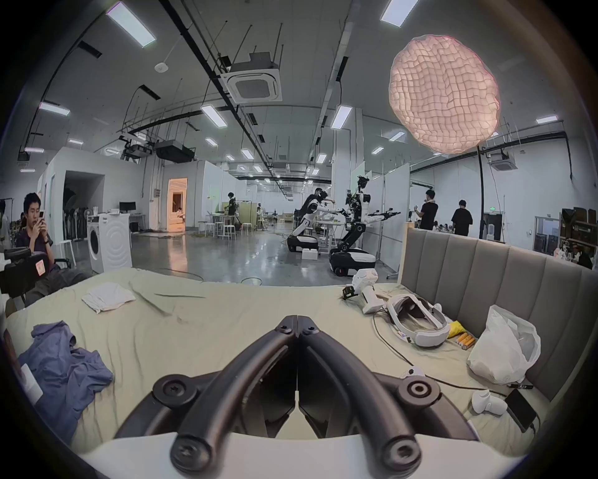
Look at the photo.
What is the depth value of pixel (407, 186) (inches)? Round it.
86 inches.
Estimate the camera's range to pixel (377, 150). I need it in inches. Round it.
236 inches.
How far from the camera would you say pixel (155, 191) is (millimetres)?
5425 millimetres.
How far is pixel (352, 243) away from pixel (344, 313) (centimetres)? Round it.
204 centimetres.
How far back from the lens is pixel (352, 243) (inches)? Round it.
102 inches.
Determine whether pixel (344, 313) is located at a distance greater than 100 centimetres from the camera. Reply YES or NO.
NO.
